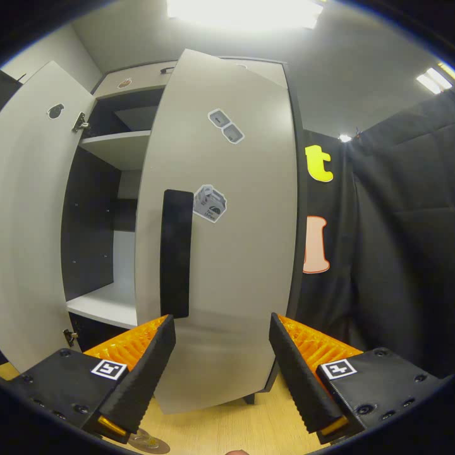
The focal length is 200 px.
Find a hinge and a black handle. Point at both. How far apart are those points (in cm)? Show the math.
Hinge: pixel (79, 122), depth ≈ 33.7 cm
Black handle: pixel (175, 253), depth ≈ 29.7 cm
Gap in the image plane ≈ 44.9 cm
Depth gap = 33.7 − 29.7 = 4.0 cm
Total distance = √(gap in the image plane² + depth gap²) = √(44.9² + 4.0²) = 45.1 cm
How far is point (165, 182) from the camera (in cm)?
31.4
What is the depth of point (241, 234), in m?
0.328
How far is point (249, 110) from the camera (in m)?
0.334
